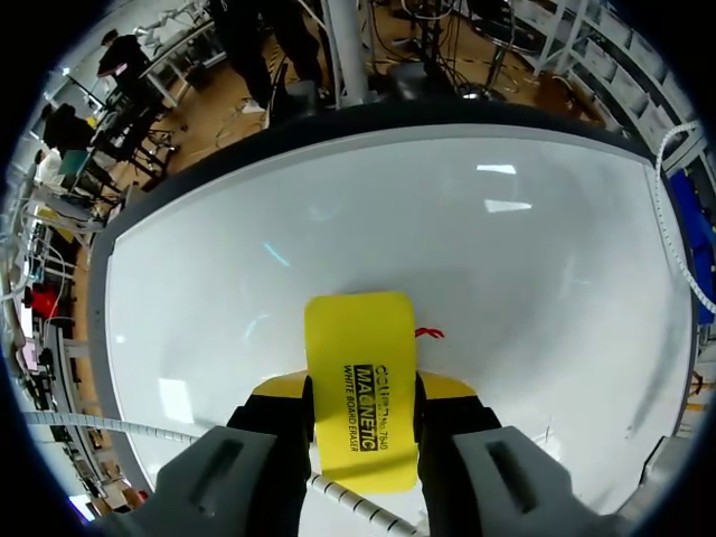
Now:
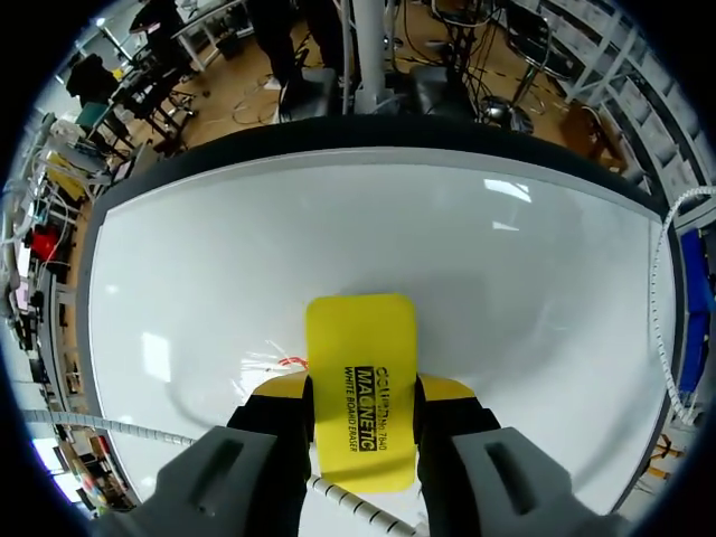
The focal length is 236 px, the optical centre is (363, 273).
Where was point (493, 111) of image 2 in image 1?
[472, 96]
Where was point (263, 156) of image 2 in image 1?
[320, 137]
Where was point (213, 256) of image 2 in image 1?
[286, 242]
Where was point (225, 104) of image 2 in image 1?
[206, 134]
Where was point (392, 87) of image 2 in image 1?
[374, 89]
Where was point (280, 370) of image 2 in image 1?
hidden
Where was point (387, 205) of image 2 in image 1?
[464, 168]
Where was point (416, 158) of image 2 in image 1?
[471, 130]
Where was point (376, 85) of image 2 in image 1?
[360, 88]
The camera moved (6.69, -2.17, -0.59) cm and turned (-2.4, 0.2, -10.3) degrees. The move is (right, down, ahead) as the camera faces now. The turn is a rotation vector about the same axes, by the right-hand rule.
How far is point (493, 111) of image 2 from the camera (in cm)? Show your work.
Match in image 1: (472, 96)
Lens distortion: too large to triangulate
Depth by eye ≈ 98.3 cm
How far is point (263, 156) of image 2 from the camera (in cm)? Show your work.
Match in image 1: (320, 137)
Lens distortion: too large to triangulate
Depth by eye ≈ 16.1 cm
